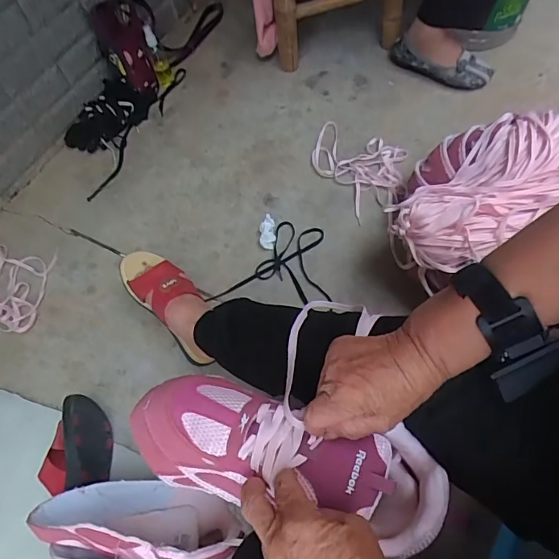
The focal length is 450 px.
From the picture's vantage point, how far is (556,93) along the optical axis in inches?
42.52

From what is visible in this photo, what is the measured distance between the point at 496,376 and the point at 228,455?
21.8 cm

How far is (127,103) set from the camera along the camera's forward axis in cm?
98.7

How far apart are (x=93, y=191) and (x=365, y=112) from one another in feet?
1.99

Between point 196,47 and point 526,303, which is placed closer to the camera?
point 526,303

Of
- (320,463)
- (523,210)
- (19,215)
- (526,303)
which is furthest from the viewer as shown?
(19,215)

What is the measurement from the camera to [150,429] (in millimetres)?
392

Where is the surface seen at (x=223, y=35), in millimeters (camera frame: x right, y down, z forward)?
(-142, -620, 1155)

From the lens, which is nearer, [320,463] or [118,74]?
[320,463]

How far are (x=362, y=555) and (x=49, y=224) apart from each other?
0.87 meters

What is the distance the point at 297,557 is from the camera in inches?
10.79

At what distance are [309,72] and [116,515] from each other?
3.095 feet

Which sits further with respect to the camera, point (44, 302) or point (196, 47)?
point (196, 47)

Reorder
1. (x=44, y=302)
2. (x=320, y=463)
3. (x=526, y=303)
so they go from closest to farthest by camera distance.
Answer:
(x=526, y=303)
(x=320, y=463)
(x=44, y=302)

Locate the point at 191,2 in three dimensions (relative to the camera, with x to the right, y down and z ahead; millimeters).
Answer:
(-212, -667, 1096)

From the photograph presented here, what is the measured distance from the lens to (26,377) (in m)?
0.79

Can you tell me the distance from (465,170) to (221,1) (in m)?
0.76

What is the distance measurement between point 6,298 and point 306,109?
71.8 centimetres

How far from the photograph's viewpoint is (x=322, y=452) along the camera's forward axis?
0.36 m

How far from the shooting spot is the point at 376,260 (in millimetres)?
844

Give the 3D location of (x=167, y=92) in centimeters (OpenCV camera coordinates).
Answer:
(-25.8, -43.1, 104.8)

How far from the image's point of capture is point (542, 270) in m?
0.28

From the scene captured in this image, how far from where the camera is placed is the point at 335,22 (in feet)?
3.21
